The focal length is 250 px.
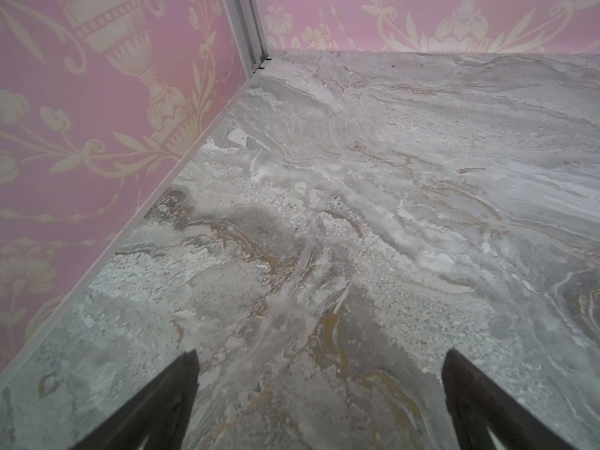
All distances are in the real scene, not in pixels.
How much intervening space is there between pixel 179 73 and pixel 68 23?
0.118m

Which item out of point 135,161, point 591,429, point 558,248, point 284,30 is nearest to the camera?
point 591,429

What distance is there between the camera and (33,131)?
0.225 metres

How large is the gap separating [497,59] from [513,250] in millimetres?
266

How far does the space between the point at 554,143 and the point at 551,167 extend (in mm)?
32

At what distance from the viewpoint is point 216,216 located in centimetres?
22.6

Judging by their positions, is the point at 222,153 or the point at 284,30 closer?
the point at 222,153

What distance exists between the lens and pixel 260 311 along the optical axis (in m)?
0.171

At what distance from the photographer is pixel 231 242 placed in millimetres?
207

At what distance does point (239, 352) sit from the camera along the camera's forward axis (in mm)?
159

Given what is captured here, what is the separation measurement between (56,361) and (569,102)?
47.4cm

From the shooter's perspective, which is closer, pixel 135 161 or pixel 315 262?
pixel 315 262

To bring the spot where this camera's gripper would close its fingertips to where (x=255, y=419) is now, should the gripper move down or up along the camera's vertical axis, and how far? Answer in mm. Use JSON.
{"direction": "down", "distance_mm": 47}

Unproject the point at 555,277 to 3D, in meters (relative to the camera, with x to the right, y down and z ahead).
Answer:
(0.161, 0.031, 0.147)

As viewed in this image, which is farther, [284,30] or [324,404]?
[284,30]

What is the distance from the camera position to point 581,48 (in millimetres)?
294

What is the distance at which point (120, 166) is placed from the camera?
0.961ft

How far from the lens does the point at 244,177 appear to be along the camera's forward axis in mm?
248

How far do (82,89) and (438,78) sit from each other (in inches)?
14.69

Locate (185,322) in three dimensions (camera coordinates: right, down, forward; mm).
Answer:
(-76, 61, 177)

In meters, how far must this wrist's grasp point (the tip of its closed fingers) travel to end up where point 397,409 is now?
0.066

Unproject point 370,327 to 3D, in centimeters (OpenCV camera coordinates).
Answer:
(4.3, 5.8, 15.2)

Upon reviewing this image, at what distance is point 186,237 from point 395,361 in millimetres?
178

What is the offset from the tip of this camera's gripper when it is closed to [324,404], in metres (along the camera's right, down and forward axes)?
(0.006, 0.040, 0.039)

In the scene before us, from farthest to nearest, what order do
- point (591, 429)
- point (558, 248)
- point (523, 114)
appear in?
1. point (523, 114)
2. point (558, 248)
3. point (591, 429)

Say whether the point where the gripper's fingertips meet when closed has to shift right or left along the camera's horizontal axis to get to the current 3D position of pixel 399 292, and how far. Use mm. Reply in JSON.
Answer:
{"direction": "right", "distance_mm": 57}

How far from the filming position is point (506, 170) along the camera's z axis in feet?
0.649
